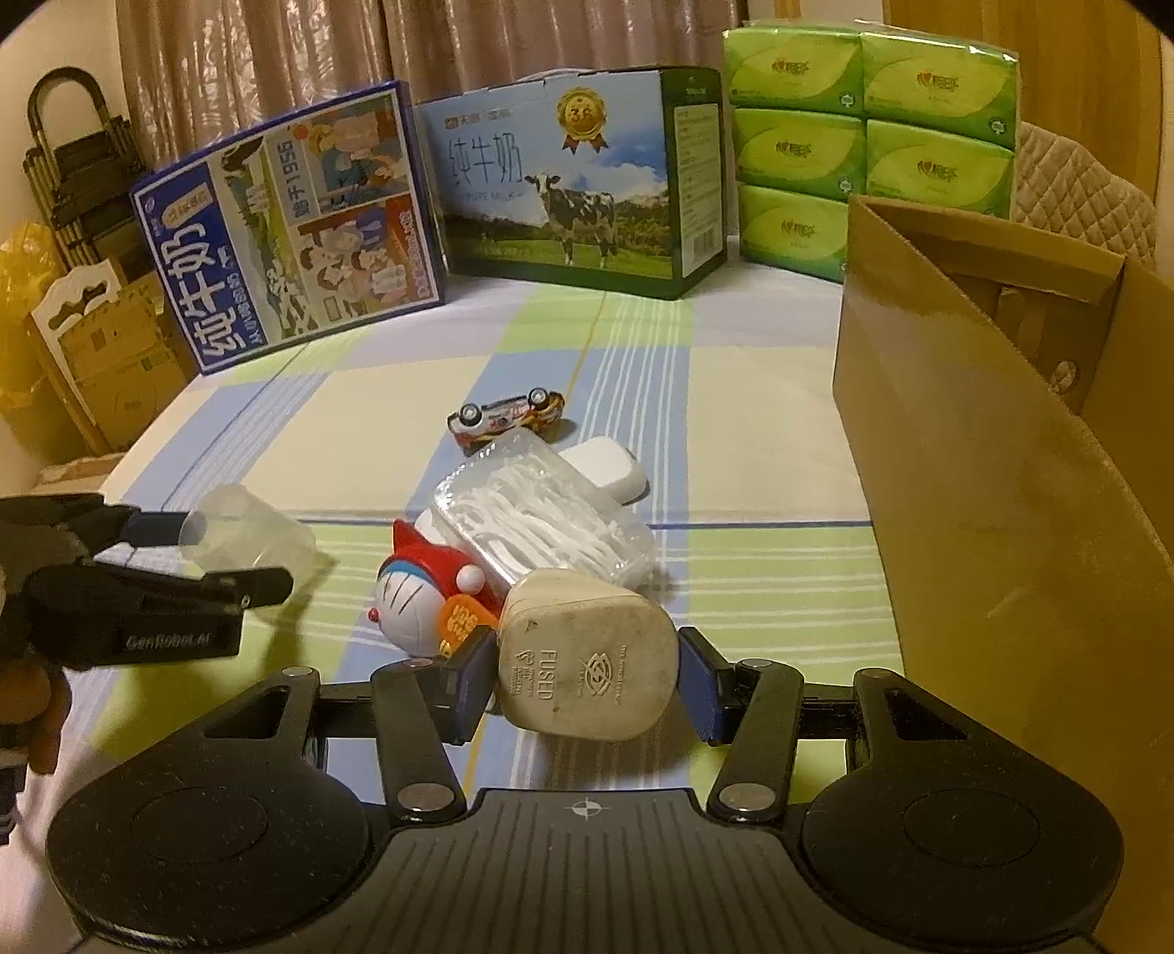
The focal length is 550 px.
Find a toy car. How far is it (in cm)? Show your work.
Location: (475, 425)
Opposite edges: (451, 431), (564, 401)
Apparent size = sqrt((564 - 451)^2 + (431 - 401)^2) = 117 px
True size ≈ 6.5 cm
Depth = focal length * true size / apparent size = 550 * 6.5 / 117 = 30.6 cm
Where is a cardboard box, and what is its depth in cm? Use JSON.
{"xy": [593, 180], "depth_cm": 39.2}
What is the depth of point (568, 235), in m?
0.442
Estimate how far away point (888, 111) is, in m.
0.303
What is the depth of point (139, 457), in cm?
37.4
